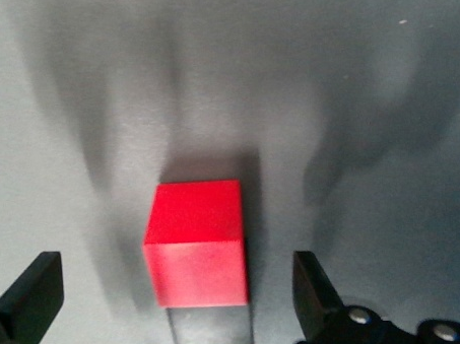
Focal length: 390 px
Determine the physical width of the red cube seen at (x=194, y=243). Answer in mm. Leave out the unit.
35
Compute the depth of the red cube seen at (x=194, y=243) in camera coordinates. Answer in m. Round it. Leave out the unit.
0.13
